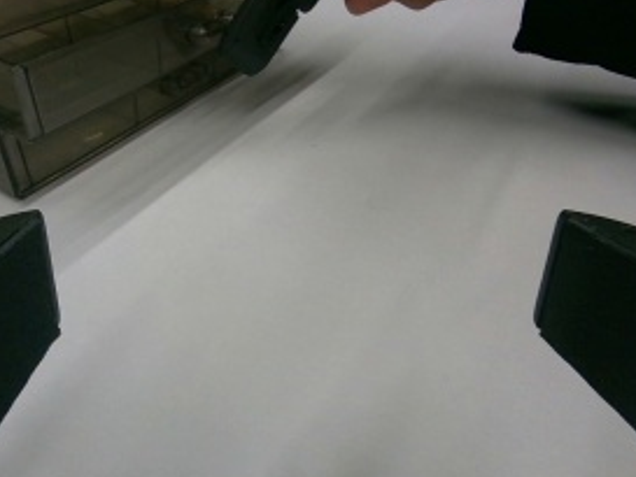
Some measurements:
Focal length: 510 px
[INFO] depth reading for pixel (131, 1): 23.7 cm
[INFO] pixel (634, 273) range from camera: 7.7 cm
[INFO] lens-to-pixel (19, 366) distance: 7.2 cm
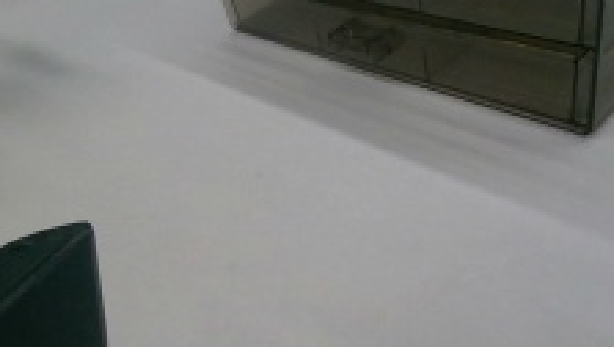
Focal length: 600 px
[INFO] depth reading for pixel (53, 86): 38.2 cm
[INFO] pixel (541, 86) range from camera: 23.7 cm
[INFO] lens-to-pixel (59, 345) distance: 7.7 cm
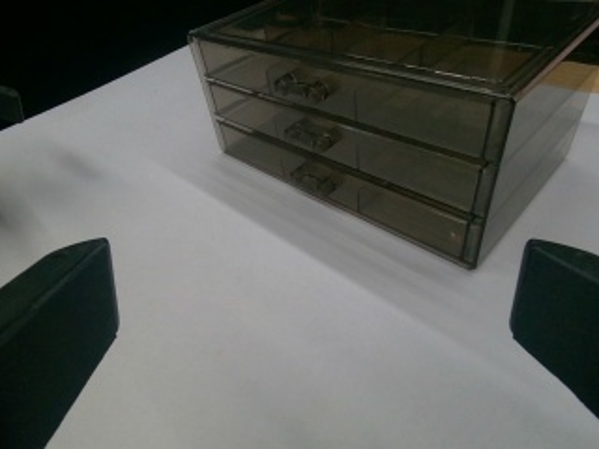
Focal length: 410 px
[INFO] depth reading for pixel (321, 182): 28.1 cm
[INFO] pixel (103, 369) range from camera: 21.6 cm
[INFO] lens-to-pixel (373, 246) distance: 25.9 cm
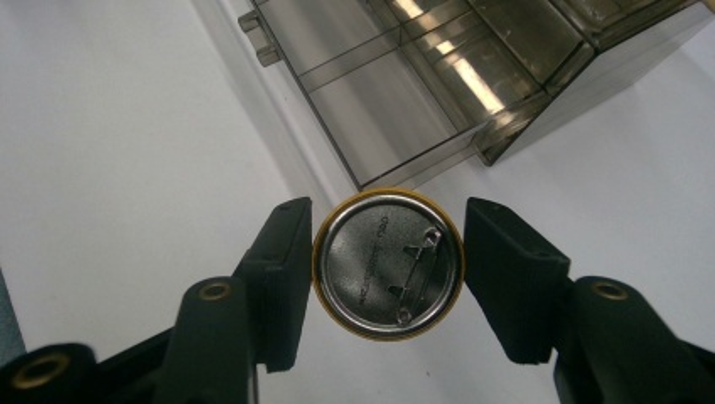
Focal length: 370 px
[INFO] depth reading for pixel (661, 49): 19.6 cm
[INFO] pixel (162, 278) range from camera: 19.8 cm
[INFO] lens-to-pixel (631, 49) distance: 15.5 cm
